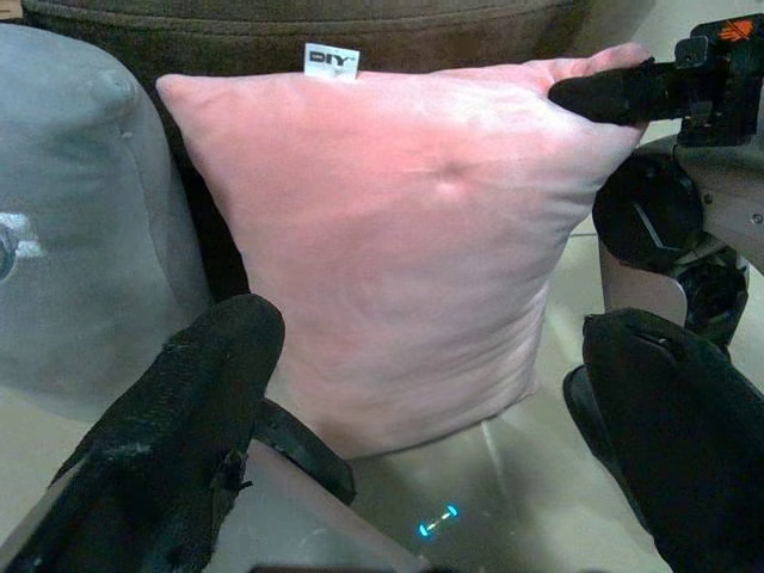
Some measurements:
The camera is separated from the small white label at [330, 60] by 27.8 cm.
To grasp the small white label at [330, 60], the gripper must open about 1.7 cm.
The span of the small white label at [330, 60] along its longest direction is 3.1 cm.
